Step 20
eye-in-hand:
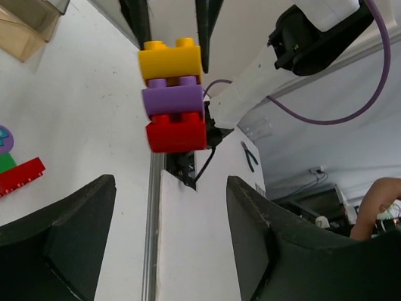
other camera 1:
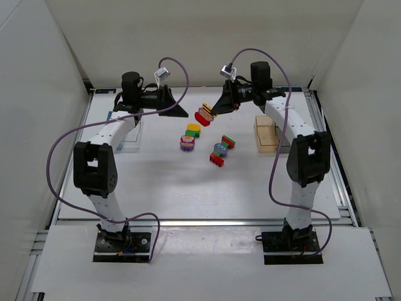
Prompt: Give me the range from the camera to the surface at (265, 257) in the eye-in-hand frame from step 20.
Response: 8.1 centimetres

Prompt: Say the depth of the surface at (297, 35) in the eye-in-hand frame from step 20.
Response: 44.1 centimetres

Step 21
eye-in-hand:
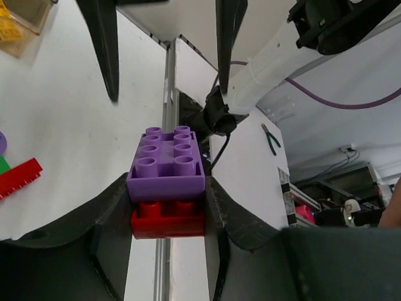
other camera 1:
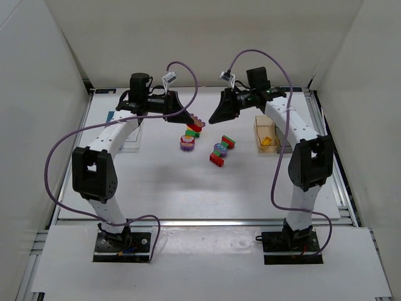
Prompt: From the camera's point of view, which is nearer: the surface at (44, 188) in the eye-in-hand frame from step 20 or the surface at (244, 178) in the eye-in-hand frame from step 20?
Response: the surface at (44, 188) in the eye-in-hand frame from step 20

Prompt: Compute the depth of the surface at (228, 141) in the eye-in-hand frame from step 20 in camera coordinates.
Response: 102.9 centimetres

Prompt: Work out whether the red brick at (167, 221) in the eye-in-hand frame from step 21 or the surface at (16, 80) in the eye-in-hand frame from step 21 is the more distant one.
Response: the surface at (16, 80) in the eye-in-hand frame from step 21

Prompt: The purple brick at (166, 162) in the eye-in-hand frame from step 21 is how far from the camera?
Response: 13.3 centimetres

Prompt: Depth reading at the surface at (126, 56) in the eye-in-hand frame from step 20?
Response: 69.5 centimetres

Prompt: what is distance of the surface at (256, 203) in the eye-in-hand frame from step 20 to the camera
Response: 10.4 centimetres

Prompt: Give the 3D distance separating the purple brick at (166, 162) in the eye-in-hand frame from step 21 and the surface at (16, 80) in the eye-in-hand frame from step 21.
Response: 38.2 centimetres

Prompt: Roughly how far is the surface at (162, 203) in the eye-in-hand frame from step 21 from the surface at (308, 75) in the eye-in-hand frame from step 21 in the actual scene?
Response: 103.6 centimetres

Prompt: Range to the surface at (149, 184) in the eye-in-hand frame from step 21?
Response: 12.1 centimetres

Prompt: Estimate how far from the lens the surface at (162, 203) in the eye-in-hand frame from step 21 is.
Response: 12.7 centimetres

